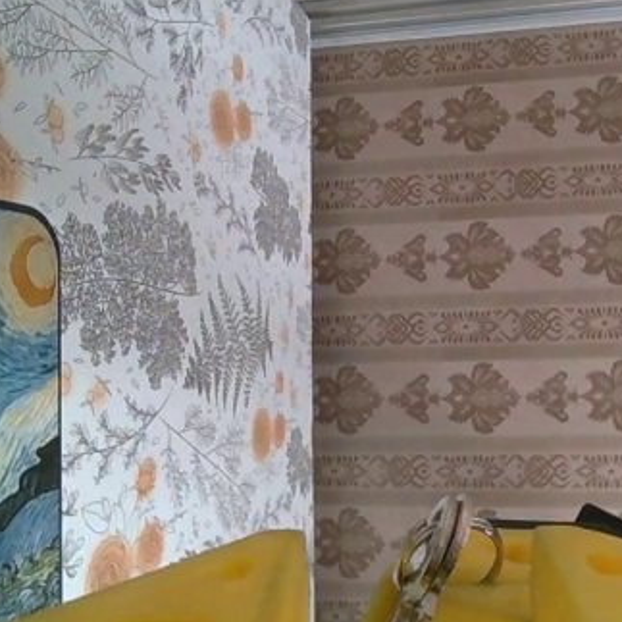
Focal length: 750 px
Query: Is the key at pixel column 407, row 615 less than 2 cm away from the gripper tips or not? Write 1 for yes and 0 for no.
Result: 1
